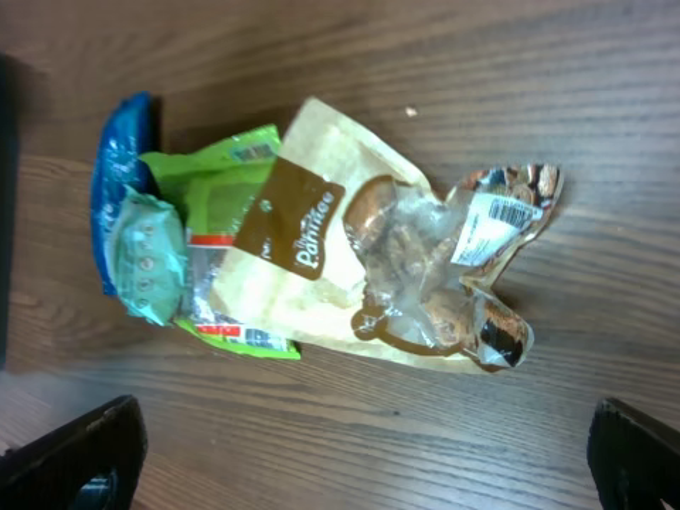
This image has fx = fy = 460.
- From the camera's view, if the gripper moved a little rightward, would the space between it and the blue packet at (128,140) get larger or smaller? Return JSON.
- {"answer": "larger"}
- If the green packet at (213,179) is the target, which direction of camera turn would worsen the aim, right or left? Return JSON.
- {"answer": "right"}
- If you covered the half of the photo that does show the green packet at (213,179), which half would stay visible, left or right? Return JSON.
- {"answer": "right"}
